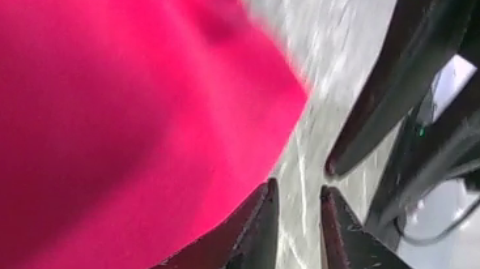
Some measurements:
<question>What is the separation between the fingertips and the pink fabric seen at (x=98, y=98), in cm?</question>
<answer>Approximately 7.1 centimetres.</answer>
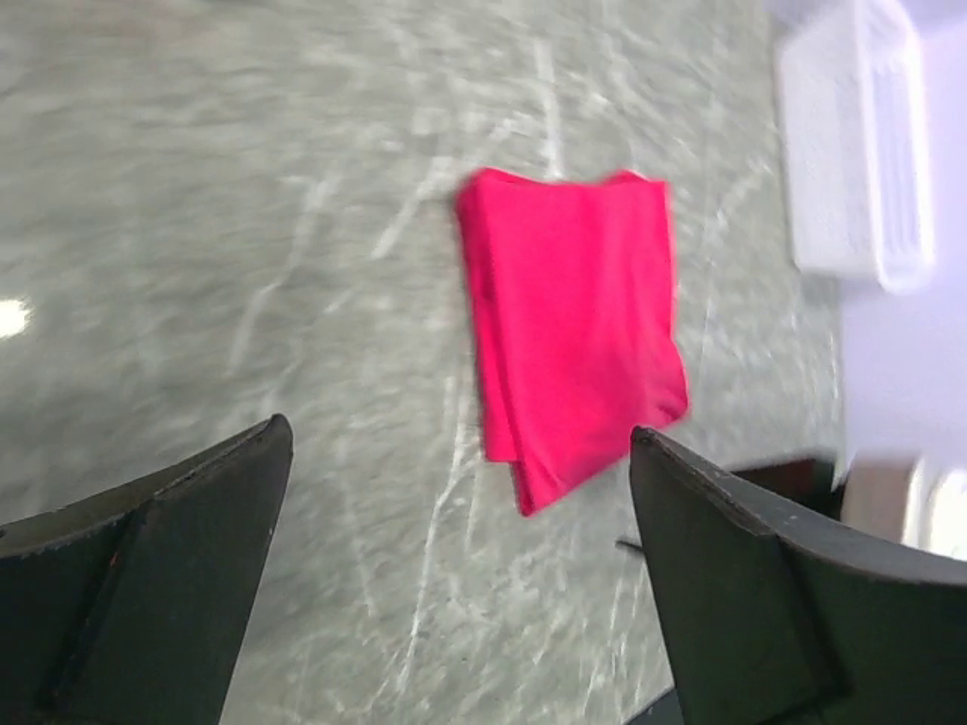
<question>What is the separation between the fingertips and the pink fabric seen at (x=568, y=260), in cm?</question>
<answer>Approximately 27.7 centimetres.</answer>
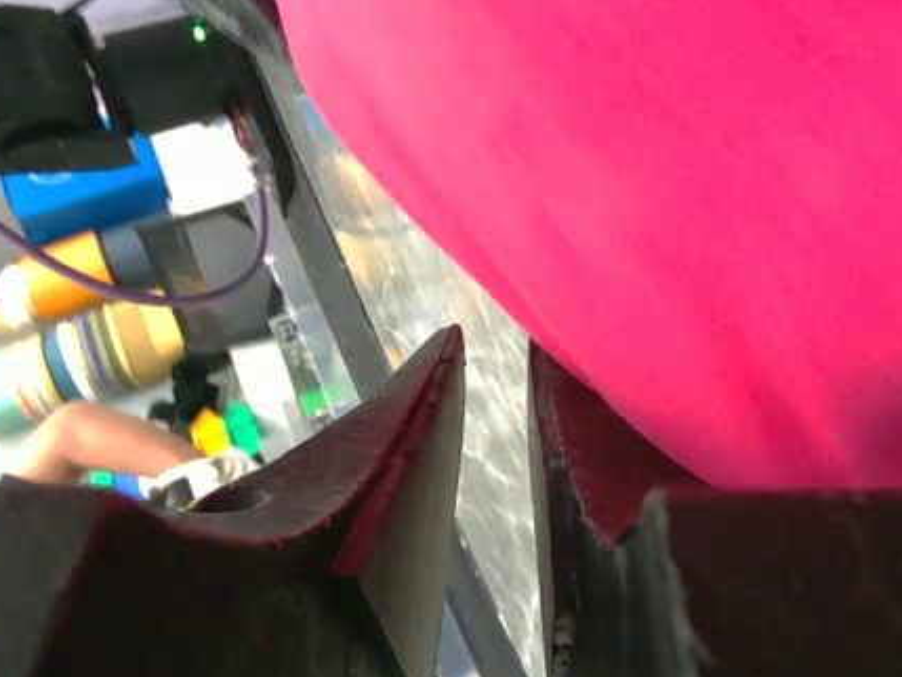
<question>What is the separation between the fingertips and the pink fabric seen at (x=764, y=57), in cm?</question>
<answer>Approximately 8.6 centimetres.</answer>
